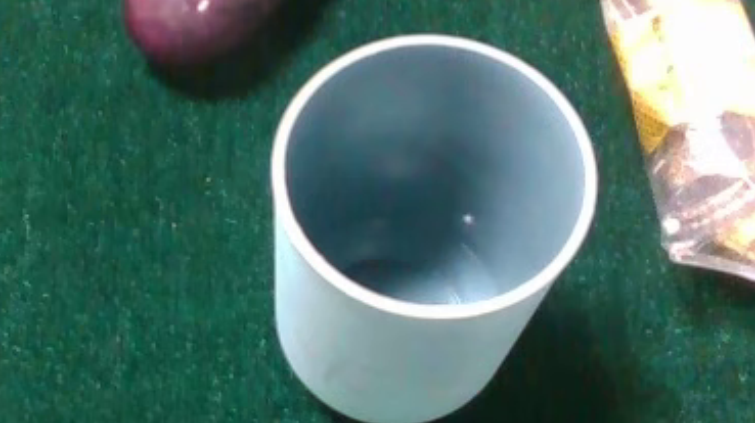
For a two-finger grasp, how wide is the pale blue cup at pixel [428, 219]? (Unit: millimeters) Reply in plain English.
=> A gripper closing on the pale blue cup at pixel [428, 219] needs an opening of about 70 mm.
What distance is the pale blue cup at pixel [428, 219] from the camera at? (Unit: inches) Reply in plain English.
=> Along the camera's viewing axis, the pale blue cup at pixel [428, 219] is 14.4 in out.
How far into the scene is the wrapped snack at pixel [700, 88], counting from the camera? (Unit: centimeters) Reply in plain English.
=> The estimated depth of the wrapped snack at pixel [700, 88] from the camera is 36.9 cm.
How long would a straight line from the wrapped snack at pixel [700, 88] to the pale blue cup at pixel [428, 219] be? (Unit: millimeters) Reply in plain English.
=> The wrapped snack at pixel [700, 88] and the pale blue cup at pixel [428, 219] are 89 mm apart.
